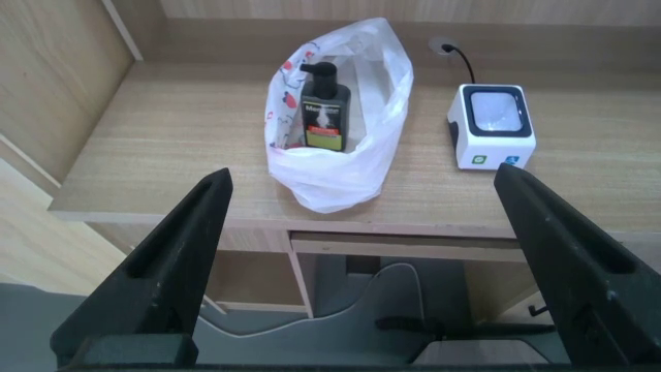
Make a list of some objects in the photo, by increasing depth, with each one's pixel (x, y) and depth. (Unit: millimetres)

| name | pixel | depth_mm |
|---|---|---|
| white barcode scanner box | [491, 125] | 458 |
| white plastic bag | [369, 57] | 593 |

